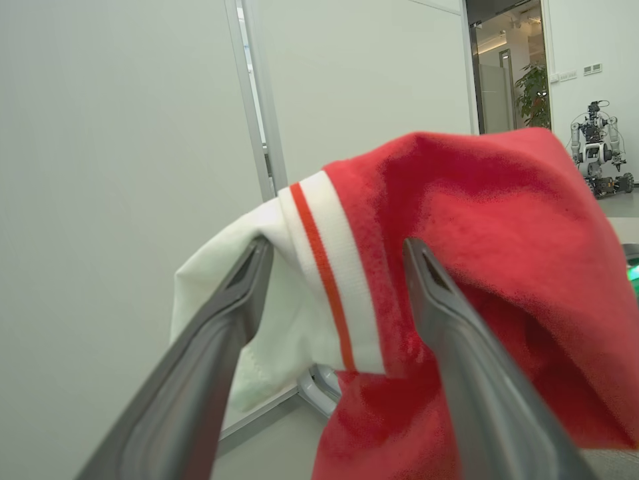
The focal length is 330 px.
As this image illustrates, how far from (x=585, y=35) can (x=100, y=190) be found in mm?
4360

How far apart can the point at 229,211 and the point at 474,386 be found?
0.774 meters

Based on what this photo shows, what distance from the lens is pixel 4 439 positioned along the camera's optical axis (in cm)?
56.8

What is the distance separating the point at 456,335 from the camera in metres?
0.075

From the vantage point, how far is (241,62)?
2.586 ft

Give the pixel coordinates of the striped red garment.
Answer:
(487,266)

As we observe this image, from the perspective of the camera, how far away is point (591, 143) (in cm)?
304.2

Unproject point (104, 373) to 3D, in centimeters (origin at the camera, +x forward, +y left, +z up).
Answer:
(65.9, 43.4, -27.0)

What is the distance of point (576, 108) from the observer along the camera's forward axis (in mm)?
3237

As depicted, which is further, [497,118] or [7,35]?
[497,118]

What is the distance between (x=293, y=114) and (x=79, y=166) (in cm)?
51.6

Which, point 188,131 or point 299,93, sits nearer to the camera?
point 188,131

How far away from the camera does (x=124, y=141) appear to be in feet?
2.144

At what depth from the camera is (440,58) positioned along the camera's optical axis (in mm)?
1222

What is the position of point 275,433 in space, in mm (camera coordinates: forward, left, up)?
(863, 114, -509)

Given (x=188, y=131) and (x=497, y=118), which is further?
(x=497, y=118)

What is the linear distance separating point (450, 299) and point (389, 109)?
1.123m

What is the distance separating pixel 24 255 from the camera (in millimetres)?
572
